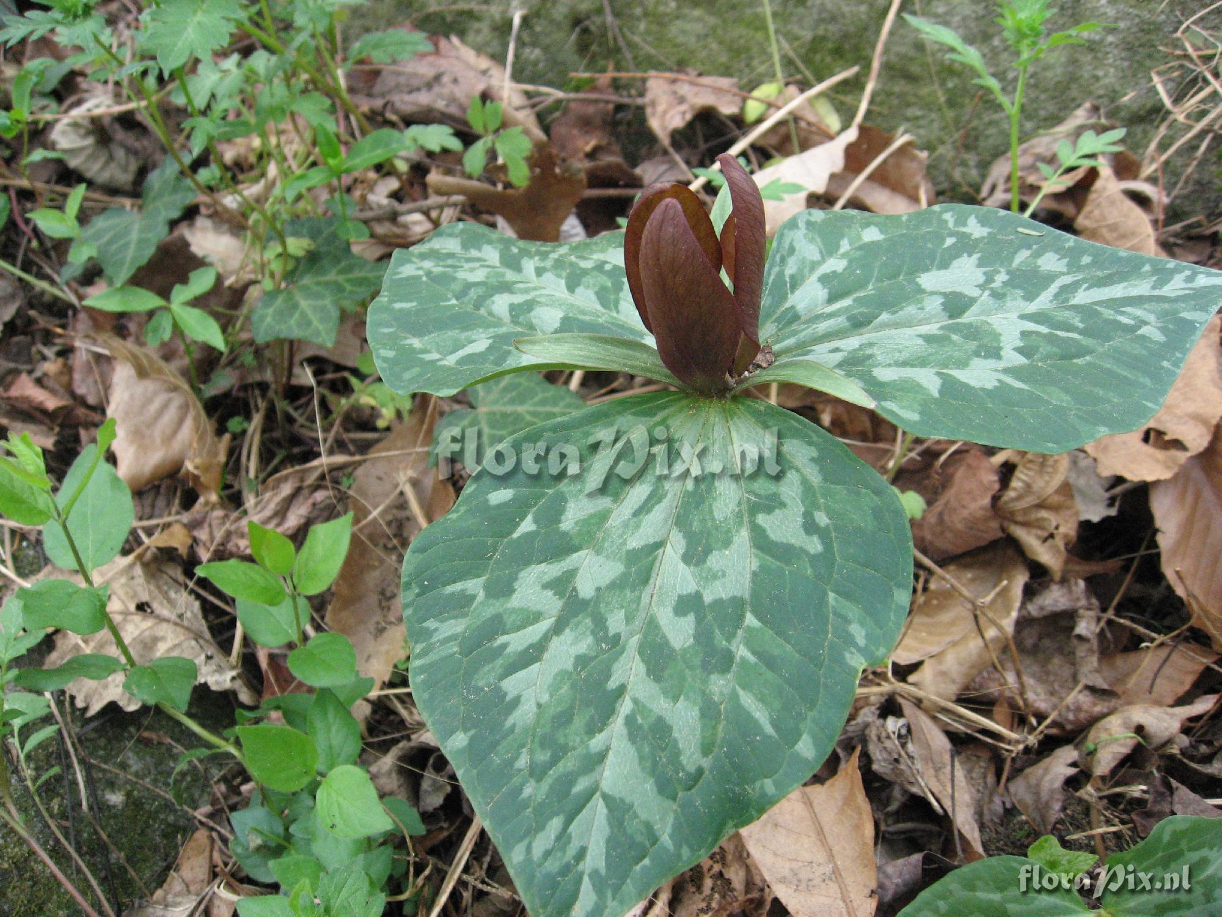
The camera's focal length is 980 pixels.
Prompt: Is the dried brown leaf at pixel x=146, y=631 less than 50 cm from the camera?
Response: yes

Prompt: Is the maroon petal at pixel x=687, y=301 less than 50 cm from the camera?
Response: yes

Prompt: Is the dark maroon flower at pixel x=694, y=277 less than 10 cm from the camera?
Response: no

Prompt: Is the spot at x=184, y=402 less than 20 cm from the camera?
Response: no

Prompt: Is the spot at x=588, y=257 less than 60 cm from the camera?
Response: yes

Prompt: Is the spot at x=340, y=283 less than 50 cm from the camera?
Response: yes

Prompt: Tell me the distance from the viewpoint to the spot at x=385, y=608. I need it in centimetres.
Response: 28.5 cm

